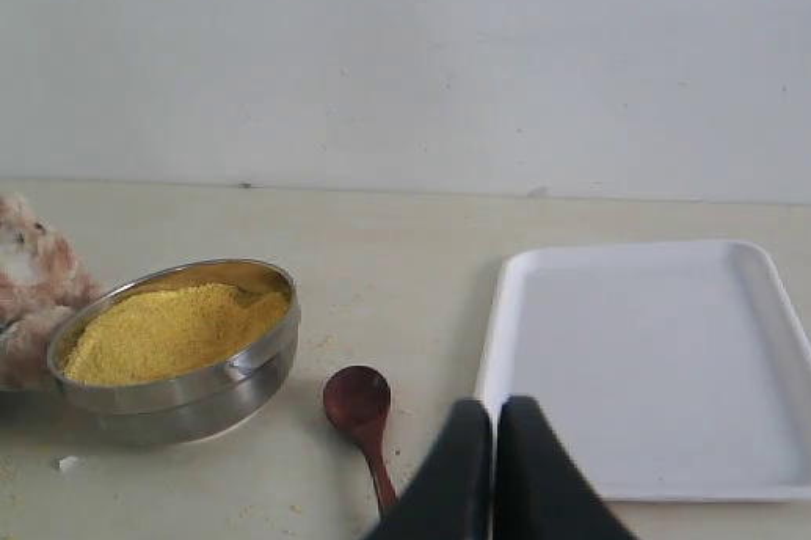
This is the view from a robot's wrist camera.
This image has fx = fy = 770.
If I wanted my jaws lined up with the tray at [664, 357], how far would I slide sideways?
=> 0.108 m right
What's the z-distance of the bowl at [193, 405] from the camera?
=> 0.418 m
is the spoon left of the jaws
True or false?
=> True
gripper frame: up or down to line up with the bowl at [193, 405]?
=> Down
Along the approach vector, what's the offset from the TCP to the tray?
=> 0.326 m
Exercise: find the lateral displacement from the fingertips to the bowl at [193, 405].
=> 0.160 m left
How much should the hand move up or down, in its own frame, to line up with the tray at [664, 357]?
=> 0.162 m down
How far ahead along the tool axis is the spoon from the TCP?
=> 0.304 m
